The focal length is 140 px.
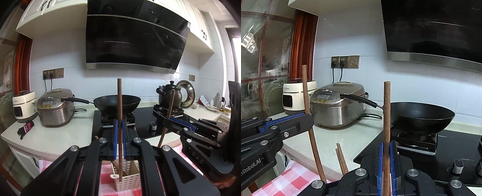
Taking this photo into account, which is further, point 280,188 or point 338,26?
point 338,26

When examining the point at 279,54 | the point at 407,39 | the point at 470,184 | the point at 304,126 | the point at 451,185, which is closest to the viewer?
the point at 451,185

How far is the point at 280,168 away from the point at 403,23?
1114 mm

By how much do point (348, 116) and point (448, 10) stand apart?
2.366 feet

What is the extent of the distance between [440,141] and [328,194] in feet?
2.08

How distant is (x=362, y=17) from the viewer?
0.91m

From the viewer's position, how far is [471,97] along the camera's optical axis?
2.092 ft

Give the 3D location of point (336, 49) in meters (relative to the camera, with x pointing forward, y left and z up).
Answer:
(1.056, 0.209, 0.390)

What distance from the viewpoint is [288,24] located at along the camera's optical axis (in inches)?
40.20

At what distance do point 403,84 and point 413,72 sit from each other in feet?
0.32

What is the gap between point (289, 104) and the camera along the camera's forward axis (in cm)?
85.8

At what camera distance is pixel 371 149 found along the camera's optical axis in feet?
1.65

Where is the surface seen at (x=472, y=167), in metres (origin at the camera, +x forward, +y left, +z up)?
(0.328, -0.387, -0.242)

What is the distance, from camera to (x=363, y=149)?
1.700 feet

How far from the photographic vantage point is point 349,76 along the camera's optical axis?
102.8 centimetres

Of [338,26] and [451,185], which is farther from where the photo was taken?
[338,26]

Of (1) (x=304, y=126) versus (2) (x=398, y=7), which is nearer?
(1) (x=304, y=126)

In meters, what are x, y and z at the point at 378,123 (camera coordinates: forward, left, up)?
(0.789, -0.100, -0.150)

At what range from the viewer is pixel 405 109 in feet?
2.13

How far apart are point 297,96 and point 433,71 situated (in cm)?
87.5

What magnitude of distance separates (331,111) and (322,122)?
84 mm

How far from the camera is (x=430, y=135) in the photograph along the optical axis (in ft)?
1.55

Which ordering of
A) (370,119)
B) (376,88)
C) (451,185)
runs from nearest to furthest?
(451,185)
(370,119)
(376,88)
